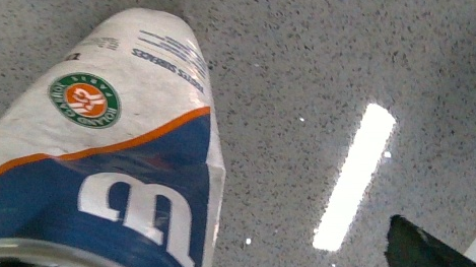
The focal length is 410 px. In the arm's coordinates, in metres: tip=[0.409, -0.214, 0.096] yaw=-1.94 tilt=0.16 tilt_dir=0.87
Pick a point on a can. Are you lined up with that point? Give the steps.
Can: at (104, 235)
Where the gripper would land: (244, 53)
Error right in the picture ≈ -0.025 m
Error up in the picture ≈ 0.009 m (as if seen from straight overhead; perspective puts the point's pixel below the landing spot)
Picture right, in the arm's axes = (cos(yaw), sin(yaw)) = (cos(-1.94), sin(-1.94)) = (-0.361, -0.933)
Picture up, in the arm's axes = (-sin(yaw), cos(yaw)) = (0.933, -0.361)
Move = error right × picture right + error up × picture up = -0.025 × (-0.361, -0.933) + 0.009 × (0.933, -0.361) = (0.017, 0.020) m
Goal = tip + move = (0.409, -0.214) + (0.017, 0.020) = (0.426, -0.194) m
Distance to move = √(0.017² + 0.020²) = 0.026 m
Lined up (within 0.02 m)? 0.026 ≥ 0.02, so no
